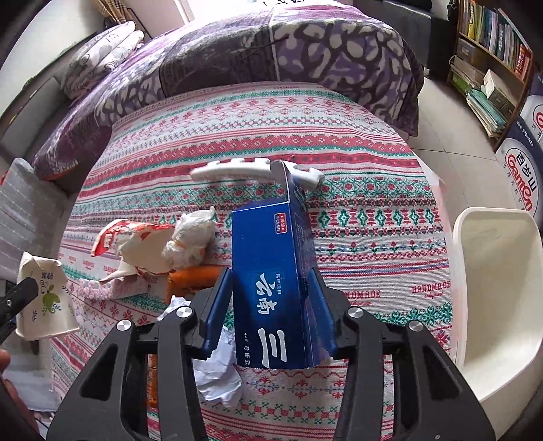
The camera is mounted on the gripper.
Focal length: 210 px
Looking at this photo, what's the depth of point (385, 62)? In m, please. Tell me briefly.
From the viewpoint of this photo, point (385, 62) is 0.258 metres away.
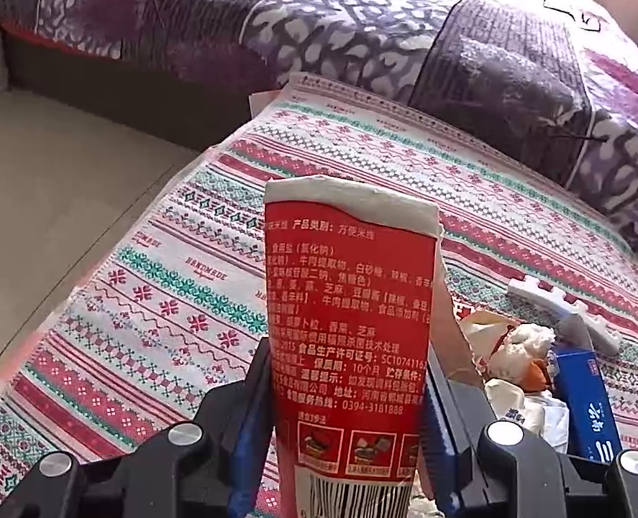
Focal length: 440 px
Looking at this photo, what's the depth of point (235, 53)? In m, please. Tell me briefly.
From the viewpoint of this photo, point (235, 53) is 0.654 metres away.
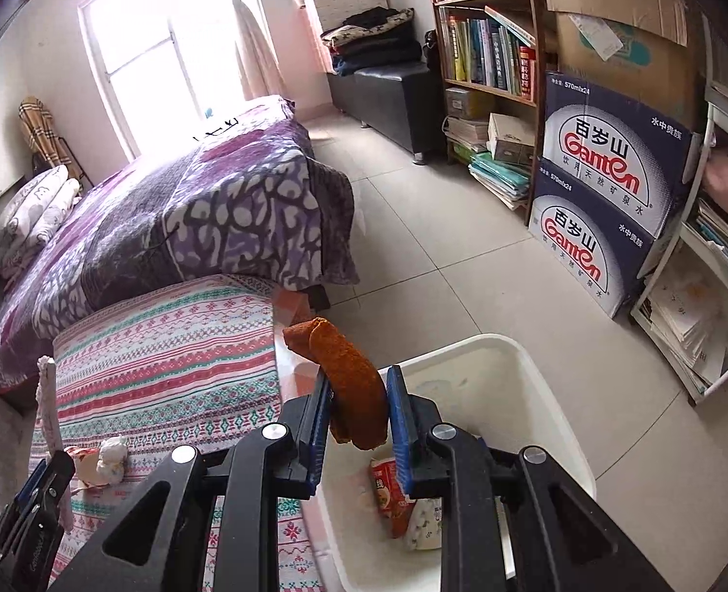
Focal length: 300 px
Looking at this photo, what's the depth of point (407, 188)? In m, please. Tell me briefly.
From the viewpoint of this photo, point (407, 188) is 1.018 metres away.
